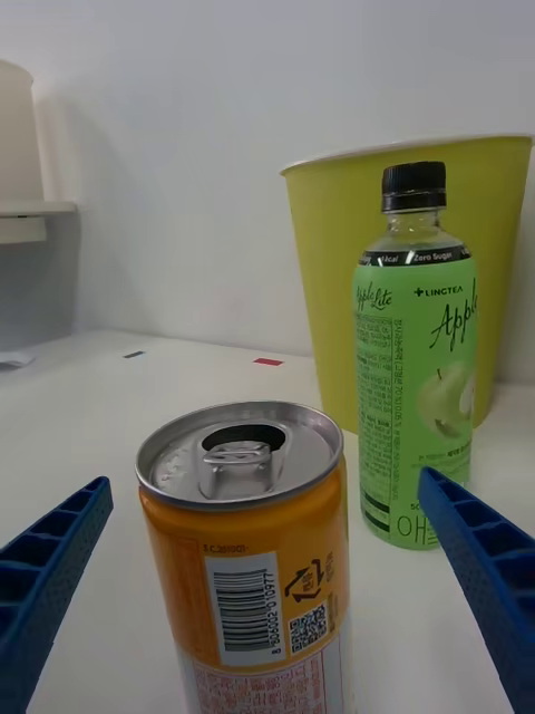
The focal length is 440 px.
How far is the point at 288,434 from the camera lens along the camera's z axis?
115 millimetres

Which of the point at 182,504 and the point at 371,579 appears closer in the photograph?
the point at 182,504

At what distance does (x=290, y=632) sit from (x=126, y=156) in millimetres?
761

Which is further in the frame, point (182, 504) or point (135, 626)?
point (135, 626)

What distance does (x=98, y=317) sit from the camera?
895 mm

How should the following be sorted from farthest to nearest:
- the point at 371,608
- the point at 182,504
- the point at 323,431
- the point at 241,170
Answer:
the point at 241,170, the point at 371,608, the point at 323,431, the point at 182,504

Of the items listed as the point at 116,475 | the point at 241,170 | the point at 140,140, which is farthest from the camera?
the point at 140,140

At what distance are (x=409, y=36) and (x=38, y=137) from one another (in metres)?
0.734

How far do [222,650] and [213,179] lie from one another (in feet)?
1.991

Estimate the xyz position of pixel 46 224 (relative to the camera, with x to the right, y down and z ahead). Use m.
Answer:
(-0.462, -0.280, 0.912)

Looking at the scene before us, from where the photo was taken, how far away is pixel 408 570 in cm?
23.4

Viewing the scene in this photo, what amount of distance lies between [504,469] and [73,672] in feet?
0.962

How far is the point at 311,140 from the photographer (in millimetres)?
504

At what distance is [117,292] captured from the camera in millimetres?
830

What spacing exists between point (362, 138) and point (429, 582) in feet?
1.409

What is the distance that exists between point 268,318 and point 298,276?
83 millimetres

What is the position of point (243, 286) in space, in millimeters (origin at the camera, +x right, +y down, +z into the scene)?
(-33, -104, 637)

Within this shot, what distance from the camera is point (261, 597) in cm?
9.2

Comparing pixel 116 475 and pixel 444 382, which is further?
pixel 116 475

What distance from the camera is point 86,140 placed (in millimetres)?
757

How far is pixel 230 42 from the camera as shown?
534 mm

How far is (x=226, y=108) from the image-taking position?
0.564 meters

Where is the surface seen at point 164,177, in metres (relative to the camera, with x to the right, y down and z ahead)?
(-0.156, -0.277, 0.670)
